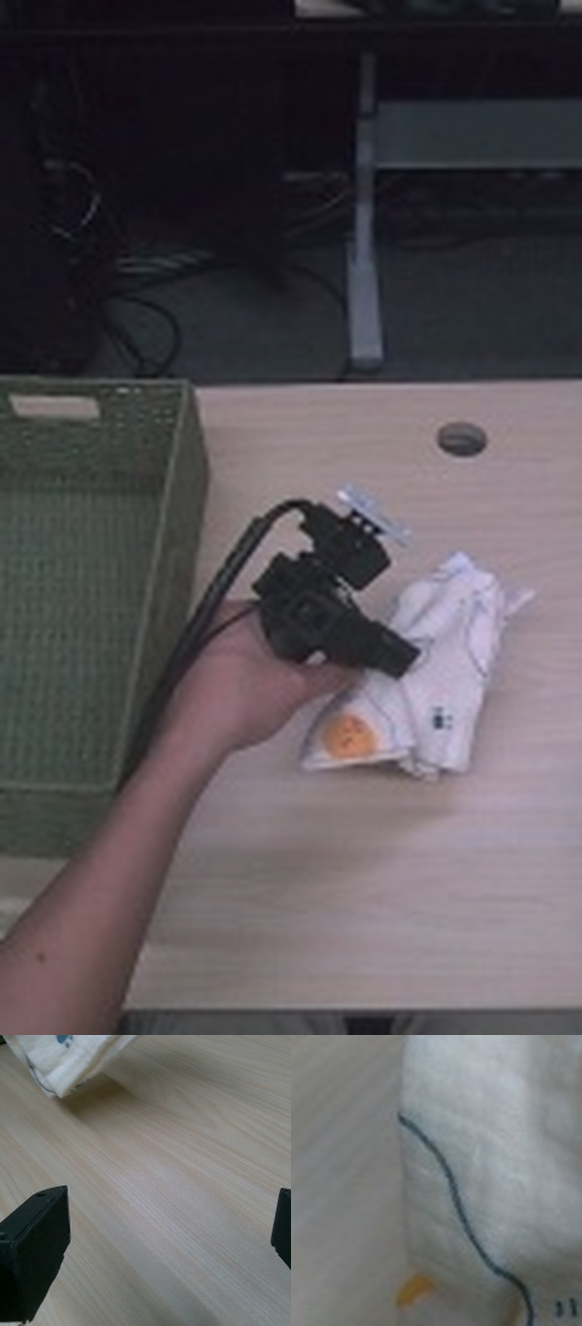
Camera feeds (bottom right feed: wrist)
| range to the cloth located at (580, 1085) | 12cm |
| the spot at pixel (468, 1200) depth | 13cm |
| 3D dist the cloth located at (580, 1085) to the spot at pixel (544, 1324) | 5cm |
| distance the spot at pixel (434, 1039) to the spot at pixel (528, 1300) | 5cm |
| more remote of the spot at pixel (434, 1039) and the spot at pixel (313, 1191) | the spot at pixel (313, 1191) |
